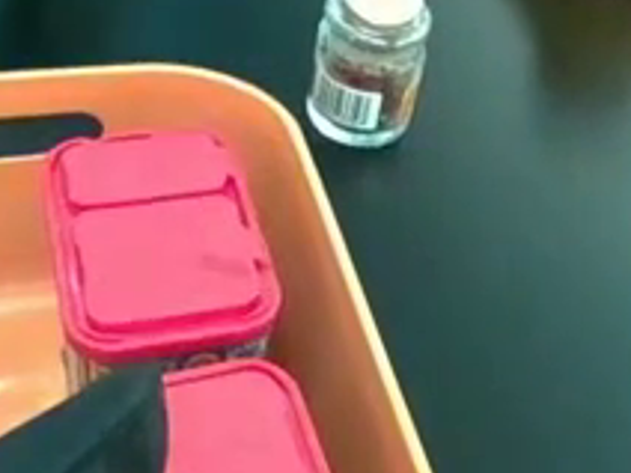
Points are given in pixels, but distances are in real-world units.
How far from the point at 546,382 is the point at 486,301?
0.036 meters

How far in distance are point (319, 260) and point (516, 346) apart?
0.360 feet

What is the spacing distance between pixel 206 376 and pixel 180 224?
0.140 feet

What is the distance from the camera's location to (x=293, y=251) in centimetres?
25.7

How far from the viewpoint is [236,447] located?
19.1 cm

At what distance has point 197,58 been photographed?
0.401 metres

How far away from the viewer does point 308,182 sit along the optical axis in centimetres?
24.7

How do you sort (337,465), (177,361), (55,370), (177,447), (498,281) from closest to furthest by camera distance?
(177,447) < (177,361) < (337,465) < (55,370) < (498,281)

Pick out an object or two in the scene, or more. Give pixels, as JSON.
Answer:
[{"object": "lone clear shaker", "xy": [373, 58]}]

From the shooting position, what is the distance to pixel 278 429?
19.4cm

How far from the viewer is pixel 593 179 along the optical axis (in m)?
0.383

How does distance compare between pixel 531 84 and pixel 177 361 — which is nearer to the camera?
pixel 177 361

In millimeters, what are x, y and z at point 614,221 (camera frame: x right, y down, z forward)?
(117, -6, 369)

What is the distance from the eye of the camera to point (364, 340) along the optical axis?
21.8 cm

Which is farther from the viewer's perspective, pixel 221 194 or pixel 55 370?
pixel 55 370

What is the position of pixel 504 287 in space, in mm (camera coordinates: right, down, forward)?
(67, 18, 340)

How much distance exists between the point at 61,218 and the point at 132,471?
0.461 ft

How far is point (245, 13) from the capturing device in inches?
16.78
